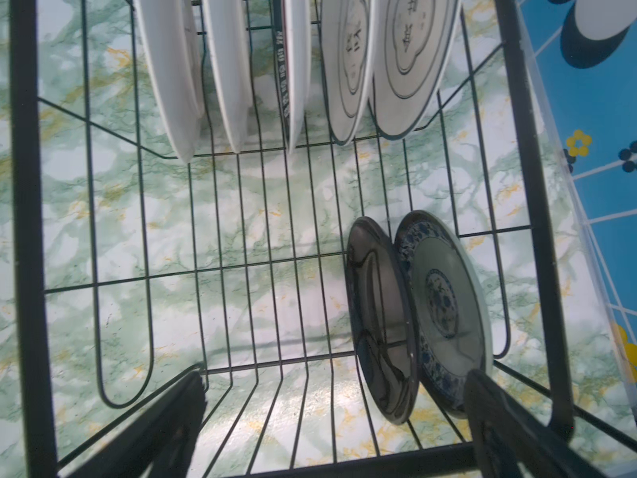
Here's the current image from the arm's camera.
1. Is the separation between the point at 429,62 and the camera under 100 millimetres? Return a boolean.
false
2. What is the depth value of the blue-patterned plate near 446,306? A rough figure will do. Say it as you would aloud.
one hundred ninety-eight millimetres
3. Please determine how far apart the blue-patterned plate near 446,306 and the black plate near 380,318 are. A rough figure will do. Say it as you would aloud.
forty-nine millimetres
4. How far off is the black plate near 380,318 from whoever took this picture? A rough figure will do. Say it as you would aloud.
two hundred seven millimetres
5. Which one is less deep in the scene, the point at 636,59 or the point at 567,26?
the point at 636,59
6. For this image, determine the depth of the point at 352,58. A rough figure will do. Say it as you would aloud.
two hundred twenty-eight millimetres
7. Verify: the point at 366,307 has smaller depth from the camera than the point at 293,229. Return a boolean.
true
